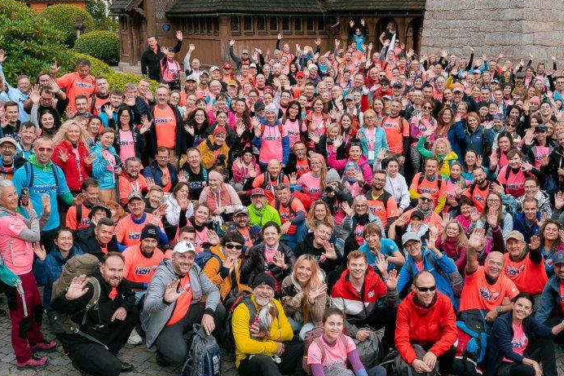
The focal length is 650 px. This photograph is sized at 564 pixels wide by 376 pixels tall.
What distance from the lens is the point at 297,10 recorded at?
3046cm

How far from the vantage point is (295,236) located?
879 centimetres

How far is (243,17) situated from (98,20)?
1498 inches

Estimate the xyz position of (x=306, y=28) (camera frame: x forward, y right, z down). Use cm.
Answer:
(3159, 118, -767)

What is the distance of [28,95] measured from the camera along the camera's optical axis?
11.4 meters

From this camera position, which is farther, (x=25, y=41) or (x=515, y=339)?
(x=25, y=41)

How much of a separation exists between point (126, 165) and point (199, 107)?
96.1 inches

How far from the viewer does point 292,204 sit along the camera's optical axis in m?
9.06

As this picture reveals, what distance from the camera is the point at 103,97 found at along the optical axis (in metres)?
11.6

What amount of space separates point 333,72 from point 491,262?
1047cm

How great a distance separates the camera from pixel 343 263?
8408mm

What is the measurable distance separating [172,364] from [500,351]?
359cm

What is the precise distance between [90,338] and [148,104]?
533cm

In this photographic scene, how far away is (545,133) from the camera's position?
10.4 metres

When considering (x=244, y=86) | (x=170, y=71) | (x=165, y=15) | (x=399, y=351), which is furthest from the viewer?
(x=165, y=15)

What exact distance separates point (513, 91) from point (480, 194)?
7.43 m

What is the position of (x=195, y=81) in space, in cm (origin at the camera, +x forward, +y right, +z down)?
(1306, -171, -210)

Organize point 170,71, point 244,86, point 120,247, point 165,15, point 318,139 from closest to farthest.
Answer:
point 120,247 < point 318,139 < point 244,86 < point 170,71 < point 165,15

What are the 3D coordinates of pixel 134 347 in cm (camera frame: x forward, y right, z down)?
(779, -175, 189)

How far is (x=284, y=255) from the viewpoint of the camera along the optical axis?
7824 mm

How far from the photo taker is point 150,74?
54.2 feet

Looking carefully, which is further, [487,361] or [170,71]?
[170,71]
